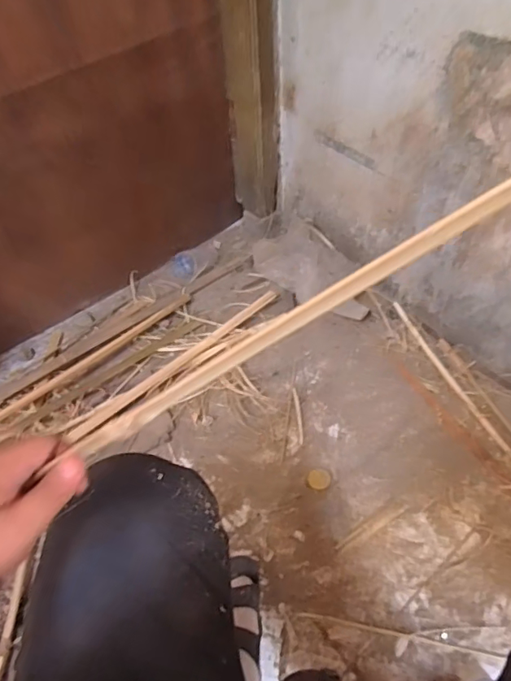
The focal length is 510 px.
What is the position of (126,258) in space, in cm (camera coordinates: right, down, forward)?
(-29.7, -19.0, 118.4)

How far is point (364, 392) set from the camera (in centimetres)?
101.9

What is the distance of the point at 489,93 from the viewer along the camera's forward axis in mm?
751

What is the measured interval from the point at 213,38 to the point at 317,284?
531 mm

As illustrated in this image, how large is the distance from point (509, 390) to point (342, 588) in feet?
1.614

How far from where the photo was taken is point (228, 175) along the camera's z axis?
1.253 m

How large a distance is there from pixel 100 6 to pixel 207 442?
2.586ft

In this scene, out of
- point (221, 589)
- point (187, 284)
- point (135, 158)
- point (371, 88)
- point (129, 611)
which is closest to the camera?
point (129, 611)

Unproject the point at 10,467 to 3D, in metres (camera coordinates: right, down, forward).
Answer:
(-0.166, 0.086, 0.348)

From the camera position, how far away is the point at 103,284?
1.184 m

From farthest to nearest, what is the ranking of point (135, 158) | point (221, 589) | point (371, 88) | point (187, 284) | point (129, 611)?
point (187, 284), point (135, 158), point (371, 88), point (221, 589), point (129, 611)

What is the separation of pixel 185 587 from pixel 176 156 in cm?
90.5

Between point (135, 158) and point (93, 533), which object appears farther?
point (135, 158)

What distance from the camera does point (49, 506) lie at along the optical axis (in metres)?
0.340

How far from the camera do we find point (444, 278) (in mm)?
999

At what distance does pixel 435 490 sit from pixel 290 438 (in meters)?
0.267

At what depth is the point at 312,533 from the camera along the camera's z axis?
0.853 meters

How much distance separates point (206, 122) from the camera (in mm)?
1113

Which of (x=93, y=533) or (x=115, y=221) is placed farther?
(x=115, y=221)

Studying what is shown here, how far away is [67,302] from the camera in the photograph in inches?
45.68

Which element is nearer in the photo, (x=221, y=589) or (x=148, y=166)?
(x=221, y=589)

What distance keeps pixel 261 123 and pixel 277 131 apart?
53 millimetres

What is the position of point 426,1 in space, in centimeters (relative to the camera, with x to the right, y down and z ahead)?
(24.8, -49.1, 74.3)
